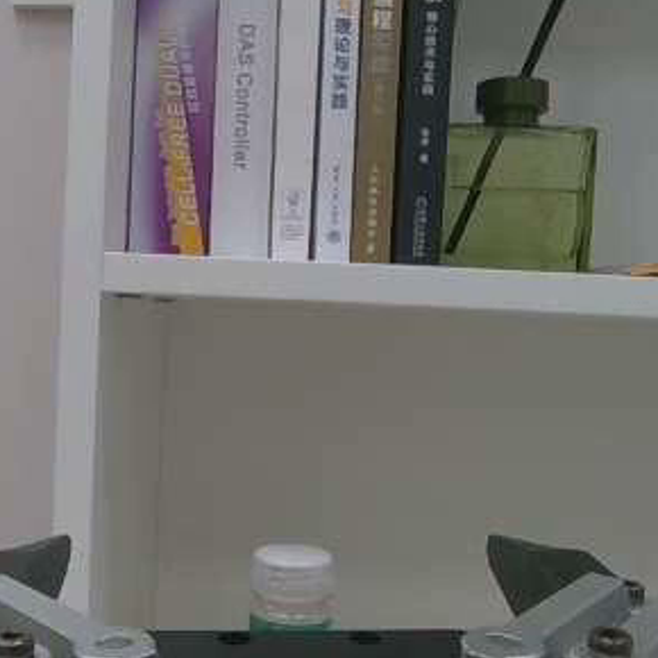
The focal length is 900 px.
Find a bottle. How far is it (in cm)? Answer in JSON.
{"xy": [289, 572], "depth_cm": 42.6}
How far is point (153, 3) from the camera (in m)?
0.46
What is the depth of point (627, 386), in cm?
63.0
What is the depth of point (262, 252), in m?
0.46
